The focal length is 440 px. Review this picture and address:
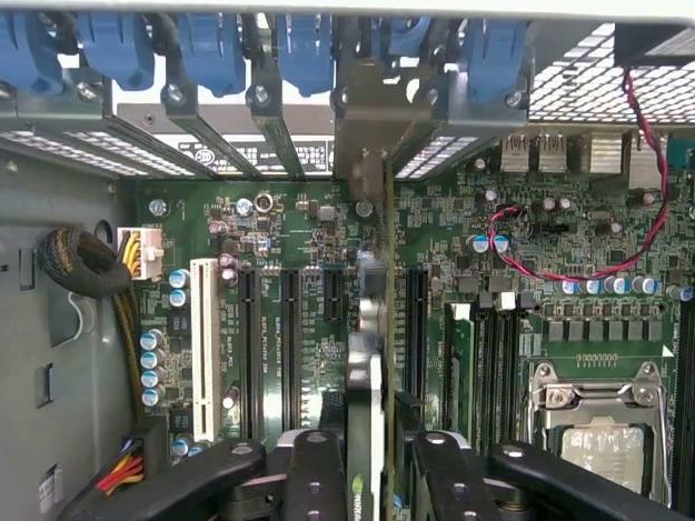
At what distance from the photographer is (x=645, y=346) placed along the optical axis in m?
0.22

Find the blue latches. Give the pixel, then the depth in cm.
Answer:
[216,49], 9.0 cm

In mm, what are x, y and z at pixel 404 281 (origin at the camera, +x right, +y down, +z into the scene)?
(28, 10, 216)

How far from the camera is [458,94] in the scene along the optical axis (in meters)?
0.11

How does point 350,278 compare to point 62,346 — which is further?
point 350,278

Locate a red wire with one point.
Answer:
(625,266)

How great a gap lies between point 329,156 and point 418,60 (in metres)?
0.07

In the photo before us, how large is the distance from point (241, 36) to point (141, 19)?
2.1 cm

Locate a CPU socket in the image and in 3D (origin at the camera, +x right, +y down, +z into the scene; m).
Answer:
(599, 428), at (0.128, 0.085, 0.219)

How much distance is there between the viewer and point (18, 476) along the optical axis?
5.58 inches

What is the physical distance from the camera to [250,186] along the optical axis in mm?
213

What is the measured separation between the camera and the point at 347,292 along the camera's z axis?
21.6 centimetres

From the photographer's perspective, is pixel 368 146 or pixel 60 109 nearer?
pixel 60 109

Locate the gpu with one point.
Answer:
[377, 328]

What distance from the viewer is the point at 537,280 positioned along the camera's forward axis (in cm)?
22.0

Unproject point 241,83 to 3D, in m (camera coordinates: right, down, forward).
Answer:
(-0.024, -0.040, 0.098)

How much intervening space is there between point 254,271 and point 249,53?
12.5cm

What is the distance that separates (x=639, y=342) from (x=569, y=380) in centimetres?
4.2

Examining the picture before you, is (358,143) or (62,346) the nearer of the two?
(358,143)

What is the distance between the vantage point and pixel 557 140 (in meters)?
0.20

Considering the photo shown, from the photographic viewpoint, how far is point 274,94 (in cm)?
10.4
